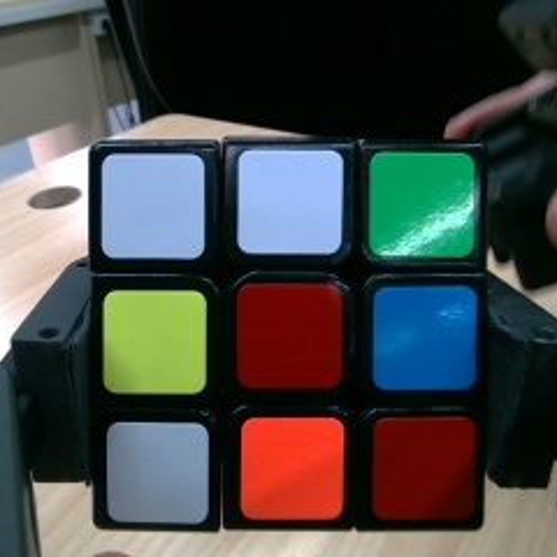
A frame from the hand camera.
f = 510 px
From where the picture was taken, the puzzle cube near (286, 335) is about 8 cm away.
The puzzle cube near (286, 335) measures 6 cm across.
